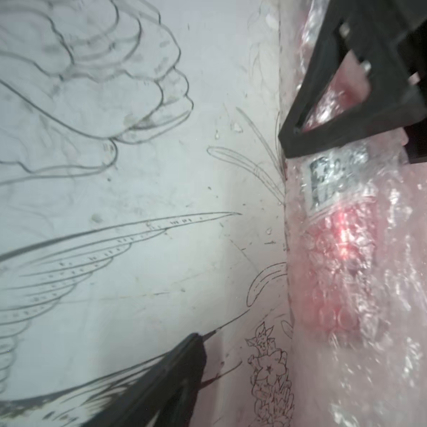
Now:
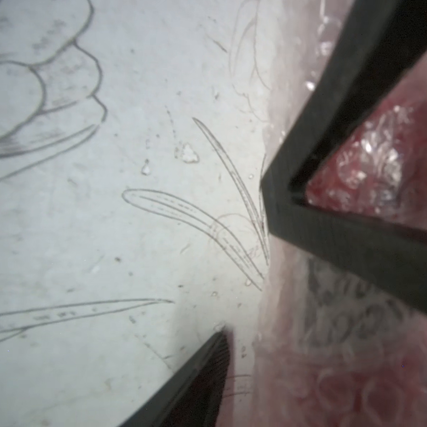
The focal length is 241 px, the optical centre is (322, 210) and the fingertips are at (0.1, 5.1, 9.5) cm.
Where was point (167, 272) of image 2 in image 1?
[235, 196]
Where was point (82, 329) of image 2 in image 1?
[195, 230]
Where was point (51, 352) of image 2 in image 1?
[181, 244]
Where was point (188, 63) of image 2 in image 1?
[229, 78]
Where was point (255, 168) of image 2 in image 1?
[272, 135]
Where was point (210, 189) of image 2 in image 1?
[250, 147]
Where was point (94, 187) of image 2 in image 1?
[192, 145]
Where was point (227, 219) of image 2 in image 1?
[262, 165]
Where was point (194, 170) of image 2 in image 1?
[241, 136]
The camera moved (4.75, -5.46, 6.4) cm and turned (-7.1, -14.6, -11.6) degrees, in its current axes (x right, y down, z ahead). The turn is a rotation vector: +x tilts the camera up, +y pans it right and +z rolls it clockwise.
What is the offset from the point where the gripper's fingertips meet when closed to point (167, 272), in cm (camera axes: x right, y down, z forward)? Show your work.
Same point in image 1: (235, 196)
Lens distortion: small
Corrected for the turn = (235, 196) rotated by (7.1, 14.6, 11.6) degrees = (306, 157)
Parallax in x = 306 − 167 = 139 px
Pixels from centre = 306 − 322 = -16 px
Depth = (focal length × move right − pixels from centre × move ahead) ÷ parallax = (241 × 4.75 − (-16) × 6.4) ÷ 139 = (1144.75 − (-102.4)) ÷ 139 = 1247.15 ÷ 139 = 9.0 cm
Right of the camera = (x − centre x) × depth ÷ focal length = (167 − 322) × 9.0 ÷ 241 = -5.8 cm
Down from the camera = (y − centre y) × depth ÷ focal length = (272 − 210) × 9.0 ÷ 241 = 2.3 cm
Offset = (right, down, depth) − fingertips = (-5.8, 2.3, 9.0) − (0.1, 5.1, 9.5) = (-5.9, -2.8, -0.5) cm
Is that point where the fingertips would close? no
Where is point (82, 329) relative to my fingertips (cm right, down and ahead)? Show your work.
Same point in image 1: (195, 230)
Lens distortion: small
Corrected for the turn = (195, 230) rotated by (7.1, 14.6, 11.6) degrees = (267, 182)
Parallax in x = 267 − 82 = 185 px
Pixels from centre = 267 − 322 = -55 px
Depth = (focal length × move right − pixels from centre × move ahead) ÷ parallax = (241 × 4.75 − (-55) × 6.4) ÷ 185 = (1144.75 − (-352)) ÷ 185 = 1496.75 ÷ 185 = 8.1 cm
Right of the camera ≈ -8.2 cm
Down from the camera ≈ 3.7 cm
Offset = (right, down, depth) − fingertips = (-8.2, 3.7, 8.1) − (0.1, 5.1, 9.5) = (-8.3, -1.4, -1.4) cm
Is that point where the fingertips would close? no
